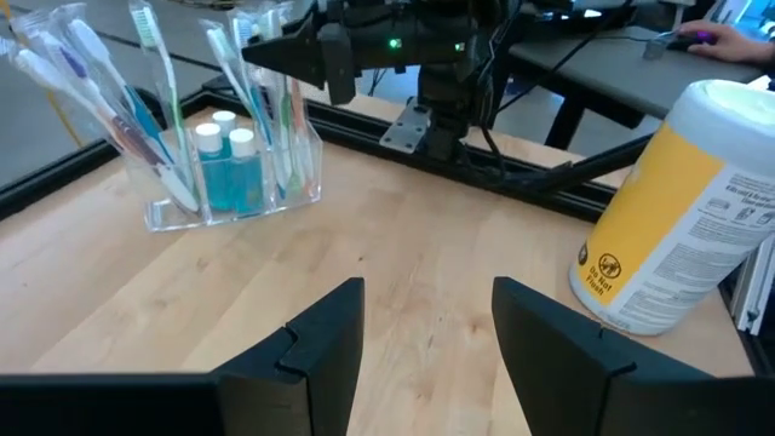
The yellow label width? Roughly is fine. Tell me briefly. -> The yellow label: about 55 mm.
